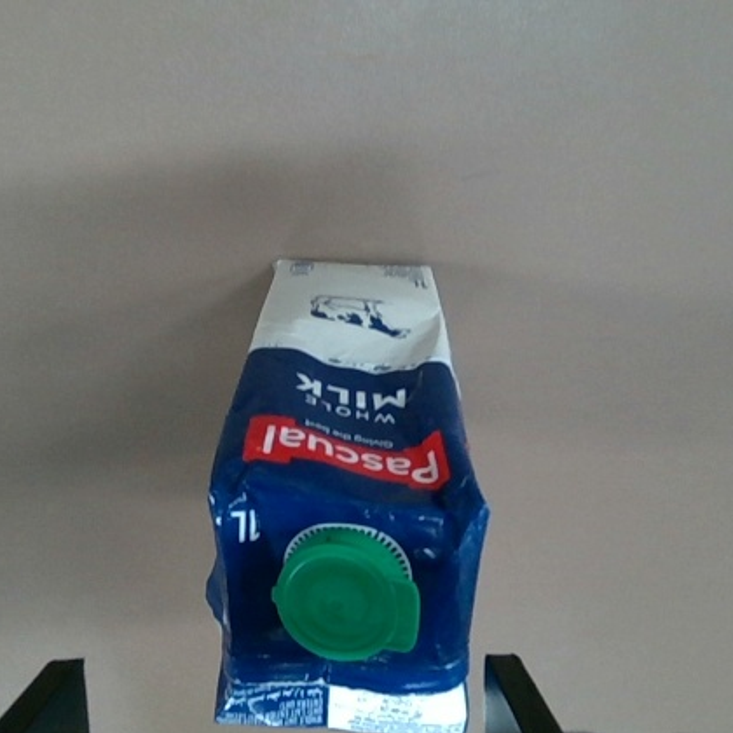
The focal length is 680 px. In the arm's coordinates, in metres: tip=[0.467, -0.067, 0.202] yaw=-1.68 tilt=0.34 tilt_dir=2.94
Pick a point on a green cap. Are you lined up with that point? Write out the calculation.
Green cap: pixel (344, 594)
Where the gripper would land: (288, 646)
Error right in the picture ~ 0.015 m
Error up in the picture ~ 0.020 m
Picture right, in the arm's axes = (cos(yaw), sin(yaw)) = (cos(-1.68), sin(-1.68)) = (-0.109, -0.994)
Picture up, in the arm's axes = (-sin(yaw), cos(yaw)) = (0.994, -0.109)
Move = error right * picture right + error up * picture up = 0.015 * (-0.109, -0.994) + 0.020 * (0.994, -0.109) = (0.018, -0.017) m
Goal = tip + move = (0.467, -0.067) + (0.018, -0.017) = (0.485, -0.084) m
Distance to move = sqrt(0.018**2 + (-0.017)**2) = 0.025 m
Lined up (within 0.02 m)? 0.025 >= 0.02, so no
